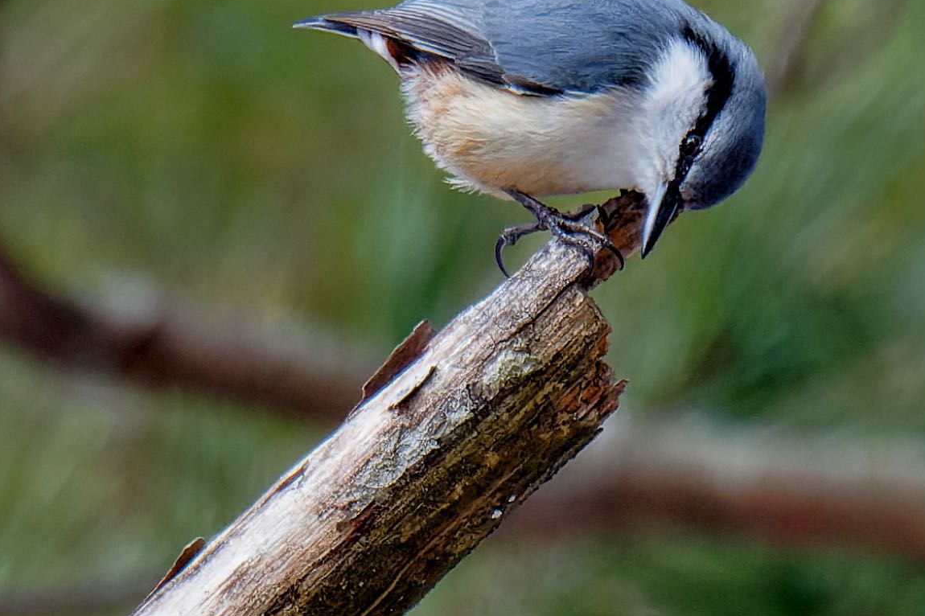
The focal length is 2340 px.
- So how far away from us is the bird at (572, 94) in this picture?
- About 50.5 cm
